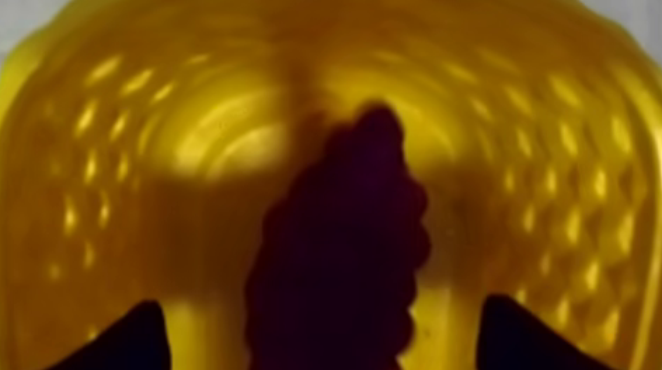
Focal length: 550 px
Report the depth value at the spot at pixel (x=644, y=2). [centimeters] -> 21.5 centimeters
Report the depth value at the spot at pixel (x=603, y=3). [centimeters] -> 21.3 centimeters
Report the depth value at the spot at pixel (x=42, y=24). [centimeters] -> 19.8 centimeters
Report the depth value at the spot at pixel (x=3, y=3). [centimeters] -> 19.5 centimeters
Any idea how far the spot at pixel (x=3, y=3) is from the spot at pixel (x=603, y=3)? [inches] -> 10.4 inches
